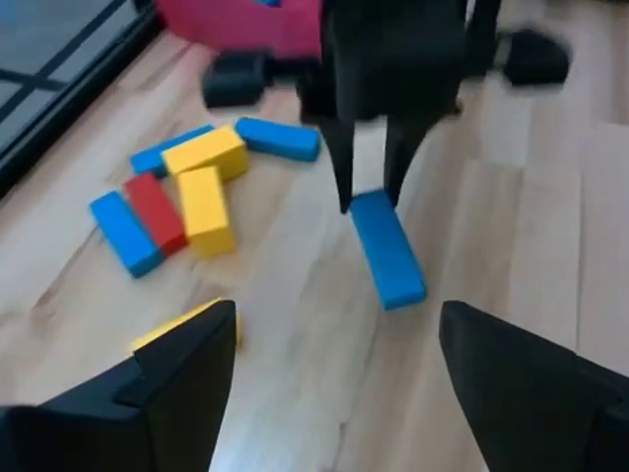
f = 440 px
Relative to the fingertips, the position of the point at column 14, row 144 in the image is higher.
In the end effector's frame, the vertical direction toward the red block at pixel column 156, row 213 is down.
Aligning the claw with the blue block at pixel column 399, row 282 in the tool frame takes 0.043 m right and 0.044 m down.
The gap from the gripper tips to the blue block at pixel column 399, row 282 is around 0.136 m.
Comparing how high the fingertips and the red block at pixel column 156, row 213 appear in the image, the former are lower.
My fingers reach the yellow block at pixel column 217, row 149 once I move 0.076 m left, 0.011 m up and 0.251 m forward.
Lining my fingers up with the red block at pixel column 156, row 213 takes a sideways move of 0.119 m left.
